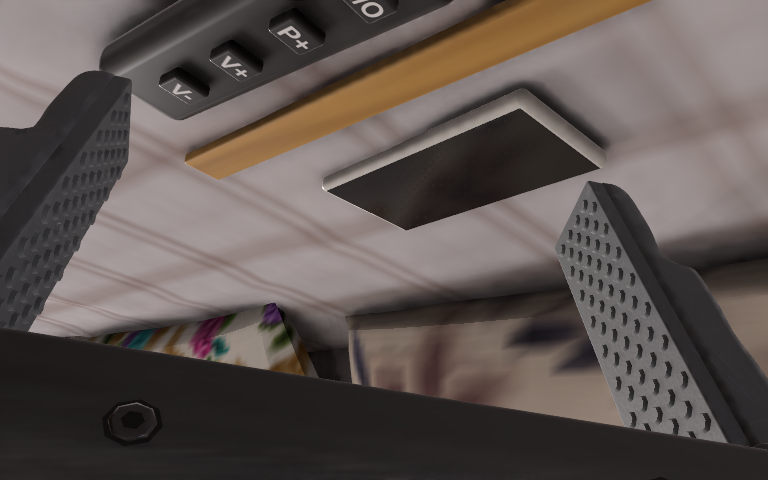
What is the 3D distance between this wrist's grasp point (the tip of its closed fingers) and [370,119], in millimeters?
204

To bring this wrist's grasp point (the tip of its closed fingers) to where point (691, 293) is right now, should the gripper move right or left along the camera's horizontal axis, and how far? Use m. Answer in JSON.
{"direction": "right", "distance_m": 0.060}

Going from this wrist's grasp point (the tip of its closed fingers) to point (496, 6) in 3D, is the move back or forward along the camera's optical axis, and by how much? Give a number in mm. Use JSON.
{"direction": "forward", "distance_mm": 112}

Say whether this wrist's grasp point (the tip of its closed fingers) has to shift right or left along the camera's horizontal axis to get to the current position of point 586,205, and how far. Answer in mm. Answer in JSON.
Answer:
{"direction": "right", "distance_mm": 50}

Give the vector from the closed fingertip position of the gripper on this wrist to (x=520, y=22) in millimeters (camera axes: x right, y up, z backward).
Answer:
(58, 68, -111)

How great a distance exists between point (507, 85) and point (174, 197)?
0.854 feet

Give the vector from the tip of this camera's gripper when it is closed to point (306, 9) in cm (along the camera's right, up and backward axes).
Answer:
(-2.4, 6.9, -9.9)

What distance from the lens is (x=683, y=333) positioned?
11.3 cm

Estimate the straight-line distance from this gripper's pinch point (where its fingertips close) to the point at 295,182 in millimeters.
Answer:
280

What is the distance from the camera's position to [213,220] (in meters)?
0.50

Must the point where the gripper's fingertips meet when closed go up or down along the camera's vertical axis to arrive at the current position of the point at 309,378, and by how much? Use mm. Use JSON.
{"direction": "down", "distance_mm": 29}

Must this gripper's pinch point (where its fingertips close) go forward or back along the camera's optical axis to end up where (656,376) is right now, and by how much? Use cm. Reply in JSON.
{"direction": "back", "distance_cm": 3.8}

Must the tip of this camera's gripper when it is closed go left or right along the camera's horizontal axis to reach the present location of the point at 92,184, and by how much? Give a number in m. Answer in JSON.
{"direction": "left", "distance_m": 0.047}

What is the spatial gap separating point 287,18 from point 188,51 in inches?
2.24

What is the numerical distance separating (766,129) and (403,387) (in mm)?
348

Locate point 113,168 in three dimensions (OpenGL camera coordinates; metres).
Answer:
(-0.054, 0.014, -0.135)

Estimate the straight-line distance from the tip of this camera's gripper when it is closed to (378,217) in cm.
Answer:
30.1

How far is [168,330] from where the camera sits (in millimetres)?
797

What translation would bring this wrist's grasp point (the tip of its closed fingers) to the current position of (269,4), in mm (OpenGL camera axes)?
(-37, 71, -99)

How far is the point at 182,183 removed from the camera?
0.45m
